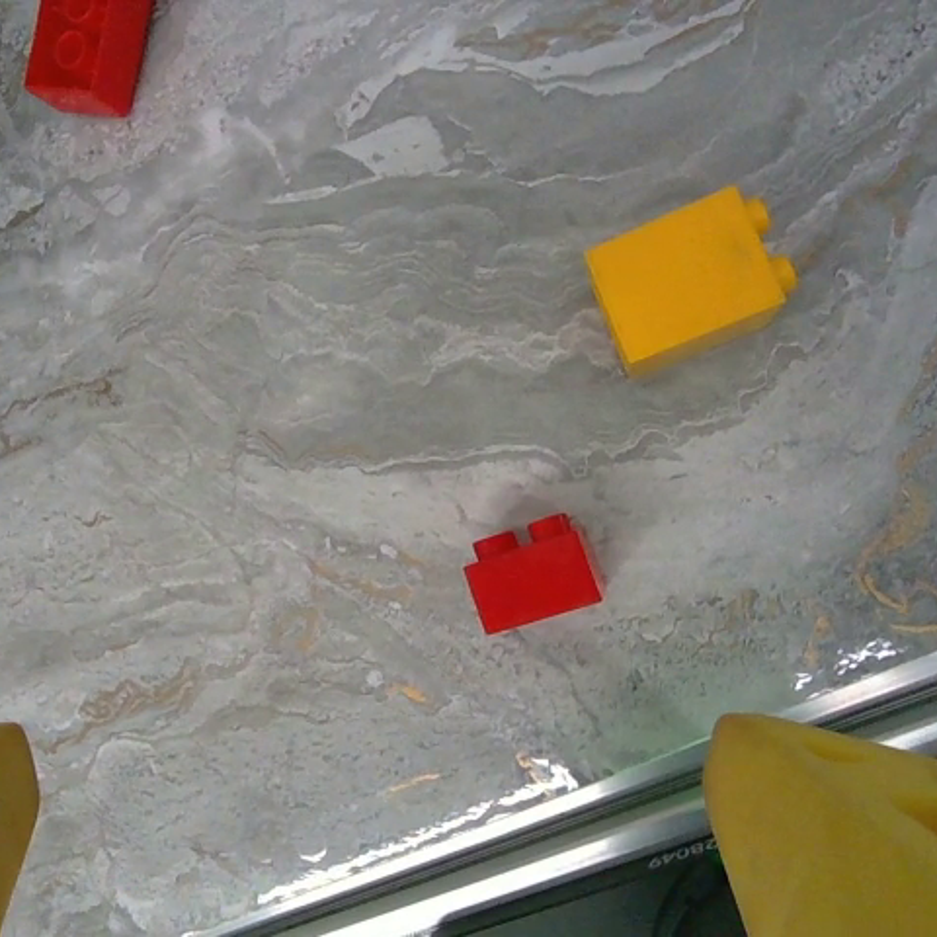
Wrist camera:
Operator: If a caption for this image read 'the red lego near x=528, y=584 is on the left, the orange-yellow block near x=688, y=282 is on the right', would the caption contain an error?
Robot: no
Operator: If a crop box centered on the orange-yellow block near x=688, y=282 were slid until it was centered on the red lego near x=528, y=584, would it slide right or left?
Robot: left
